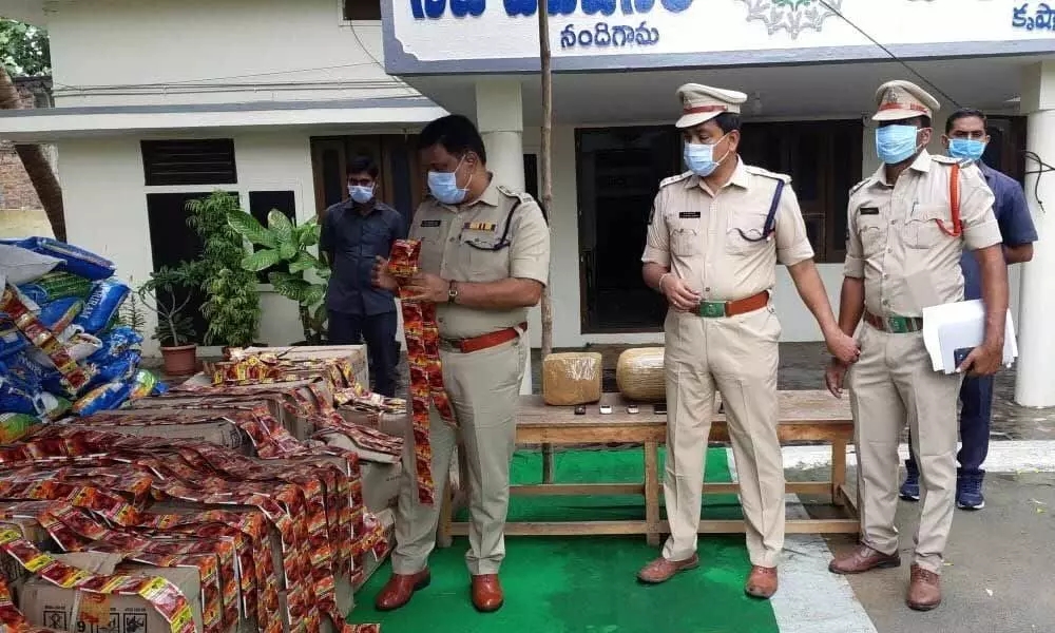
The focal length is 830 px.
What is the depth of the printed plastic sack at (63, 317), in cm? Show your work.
Opposite edges: (45, 327), (80, 297)
Actual span ≈ 17.7 cm
Span in pixels = sqrt((80 - 45)^2 + (327 - 297)^2) = 46 px
Distance = focal length * actual span / span in pixels = 830 * 17.7 / 46 = 319.4 cm
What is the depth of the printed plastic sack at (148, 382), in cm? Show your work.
Opposite edges: (131, 388), (167, 388)
Actual span ≈ 16.5 cm
Span in pixels = 167 - 131 = 36 px
Distance = focal length * actual span / span in pixels = 830 * 16.5 / 36 = 380.4 cm
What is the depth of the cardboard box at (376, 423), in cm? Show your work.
Opposite edges: (340, 413), (406, 419)
Actual span ≈ 33.9 cm
Span in pixels = sqrt((406 - 340)^2 + (419 - 413)^2) = 66 px
Distance = focal length * actual span / span in pixels = 830 * 33.9 / 66 = 426.3 cm
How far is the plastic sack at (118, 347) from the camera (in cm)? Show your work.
Opposite edges: (86, 360), (143, 337)
Actual span ≈ 26.1 cm
Span in pixels = sqrt((143 - 86)^2 + (360 - 337)^2) = 61 px
Distance = focal length * actual span / span in pixels = 830 * 26.1 / 61 = 355.1 cm
